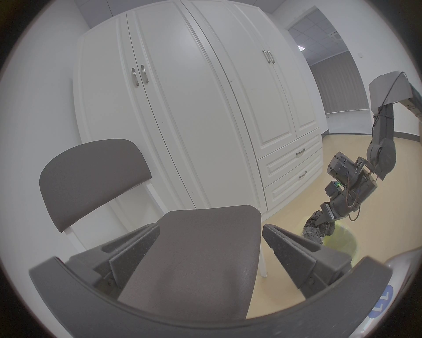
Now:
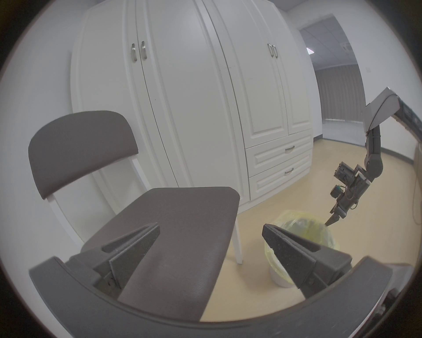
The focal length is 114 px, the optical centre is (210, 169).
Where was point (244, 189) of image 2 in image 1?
[260, 200]
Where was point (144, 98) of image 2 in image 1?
[151, 123]
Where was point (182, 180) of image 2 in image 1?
[198, 199]
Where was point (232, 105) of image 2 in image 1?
[238, 118]
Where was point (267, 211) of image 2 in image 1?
[285, 219]
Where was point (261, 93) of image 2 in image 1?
[265, 102]
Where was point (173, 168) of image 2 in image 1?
[187, 189]
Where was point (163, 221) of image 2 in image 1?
[187, 248]
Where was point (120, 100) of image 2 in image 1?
[128, 127]
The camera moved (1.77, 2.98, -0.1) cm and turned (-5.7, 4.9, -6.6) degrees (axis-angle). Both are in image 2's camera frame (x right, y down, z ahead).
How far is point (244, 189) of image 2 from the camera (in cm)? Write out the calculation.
Same point in image 1: (260, 200)
Lens distortion: small
Corrected for the turn = (260, 200) rotated by (5.7, -4.9, 6.6) degrees = (245, 192)
Shift in y = 192 - 189 = 3 px, too small to triangulate
Depth by eye ~ 70.2 cm
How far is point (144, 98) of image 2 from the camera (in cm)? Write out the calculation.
Same point in image 1: (151, 123)
Lens distortion: too large to triangulate
Depth by eye ~ 39.7 cm
